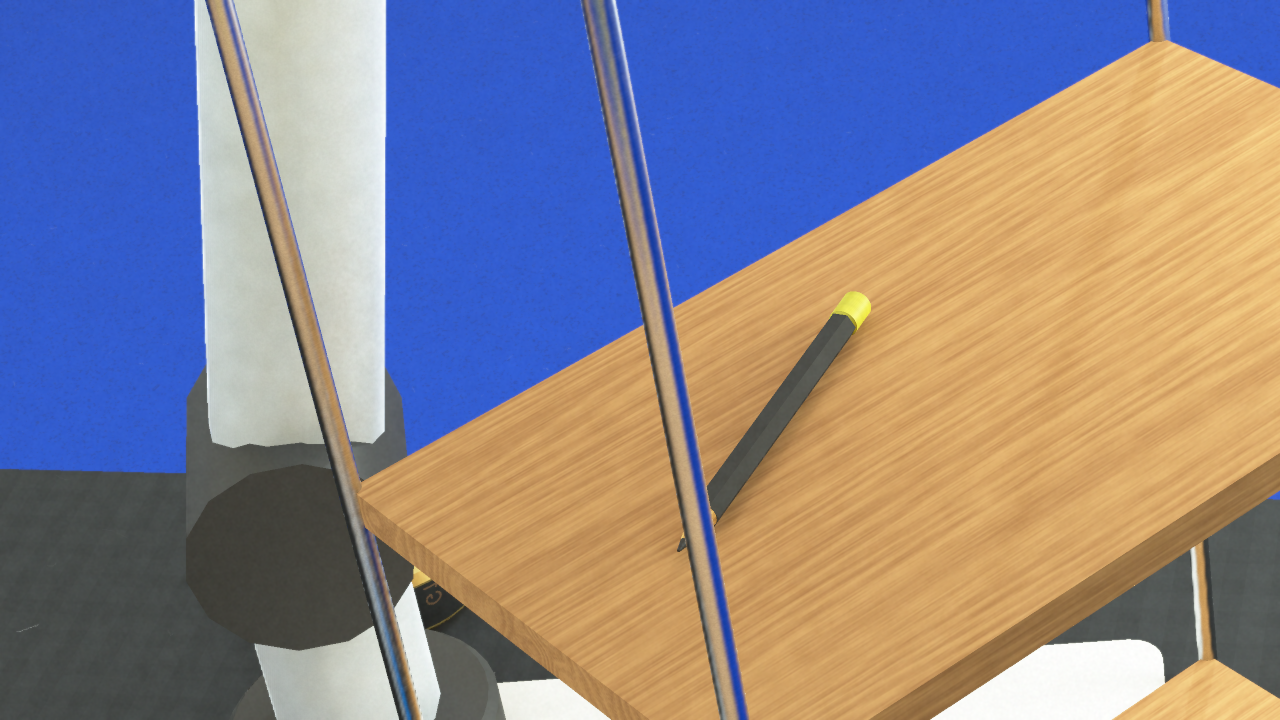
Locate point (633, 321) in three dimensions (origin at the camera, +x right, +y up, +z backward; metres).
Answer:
(-0.006, 0.037, -3.084)

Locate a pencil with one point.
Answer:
(785, 404)

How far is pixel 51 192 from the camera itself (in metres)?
3.476

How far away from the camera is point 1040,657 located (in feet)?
4.689

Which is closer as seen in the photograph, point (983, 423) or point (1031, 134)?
point (983, 423)

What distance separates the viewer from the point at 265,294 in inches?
49.39

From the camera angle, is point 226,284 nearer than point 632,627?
No

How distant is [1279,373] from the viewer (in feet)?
3.376

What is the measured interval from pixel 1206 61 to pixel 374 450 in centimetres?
37.5

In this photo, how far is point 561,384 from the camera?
3.575 ft

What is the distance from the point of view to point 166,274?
3296 mm

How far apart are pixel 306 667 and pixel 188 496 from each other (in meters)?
0.098

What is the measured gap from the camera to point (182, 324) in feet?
10.536

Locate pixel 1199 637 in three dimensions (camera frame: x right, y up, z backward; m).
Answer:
(0.243, -0.121, -1.382)

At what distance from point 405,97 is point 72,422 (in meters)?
0.625

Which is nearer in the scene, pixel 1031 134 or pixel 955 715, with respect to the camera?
pixel 1031 134

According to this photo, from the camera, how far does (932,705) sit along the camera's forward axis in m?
0.939

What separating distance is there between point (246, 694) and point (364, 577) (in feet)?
1.259
